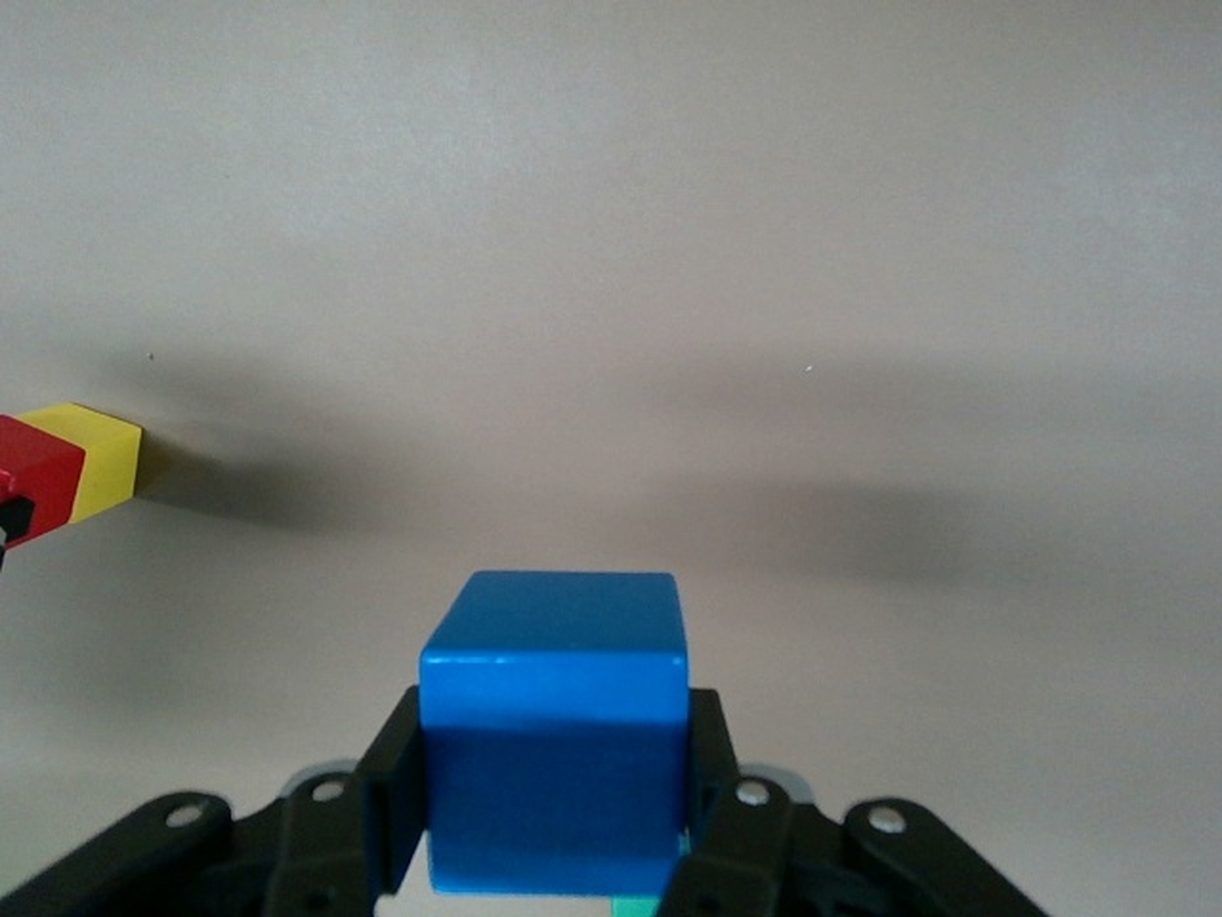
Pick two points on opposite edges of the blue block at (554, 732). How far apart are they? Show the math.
Physical size ≈ 4.7 cm
Opposite edges: (425, 731), (687, 735)
Size in the image = √((687 − 425)² + (735 − 731)²) = 262 px
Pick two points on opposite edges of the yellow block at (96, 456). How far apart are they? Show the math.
Physical size ≈ 6.6 cm
Opposite edges: (70, 403), (118, 501)
Size in the image = √((118 − 70)² + (501 − 403)²) = 109 px
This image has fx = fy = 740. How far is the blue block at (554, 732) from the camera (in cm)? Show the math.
Distance = focal length × physical size / size in the image = 740 × 4.7 / 262 = 13.3 cm
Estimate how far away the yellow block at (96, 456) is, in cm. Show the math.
Distance = focal length × physical size / size in the image = 740 × 6.6 / 109 = 44.8 cm
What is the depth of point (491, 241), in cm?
40.4
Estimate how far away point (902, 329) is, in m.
0.399
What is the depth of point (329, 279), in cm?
41.7
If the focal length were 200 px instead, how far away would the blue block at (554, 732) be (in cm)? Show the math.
Distance = focal length × physical size / size in the image = 200 × 4.7 / 262 = 3.6 cm
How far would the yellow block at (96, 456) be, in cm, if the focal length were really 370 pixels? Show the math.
Distance = focal length × physical size / size in the image = 370 × 6.6 / 109 = 22.4 cm
